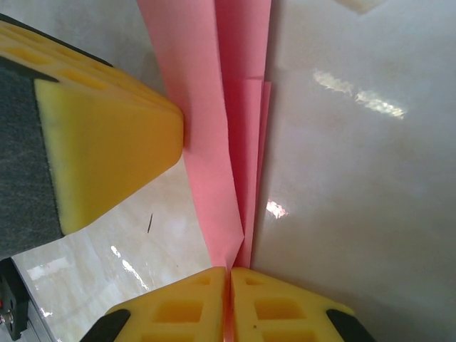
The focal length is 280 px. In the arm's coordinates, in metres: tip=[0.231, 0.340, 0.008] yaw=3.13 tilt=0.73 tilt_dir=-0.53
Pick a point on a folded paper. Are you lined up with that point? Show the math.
Folded paper: pixel (214, 142)
Going straight down, the gripper lands at: (230, 279)
Error right in the image ≈ -0.002 m
Error up in the image ≈ 0.045 m
Image right, in the arm's axes = (cos(yaw), sin(yaw)) = (cos(3.13), sin(3.13)) = (-1.000, 0.012)
Image up, in the arm's axes = (-sin(yaw), cos(yaw)) = (-0.012, -1.000)
Move = error right × image right + error up × image up = -0.002 × (-1.000, 0.012) + 0.045 × (-0.012, -1.000) = (0.001, -0.045) m
Goal = tip + move = (0.231, 0.340) + (0.001, -0.045) = (0.232, 0.295) m
Distance to move = √(0.001² + (-0.045)²) = 0.045 m
Lined up (within 0.02 m)? 0.045 ≥ 0.02, so no
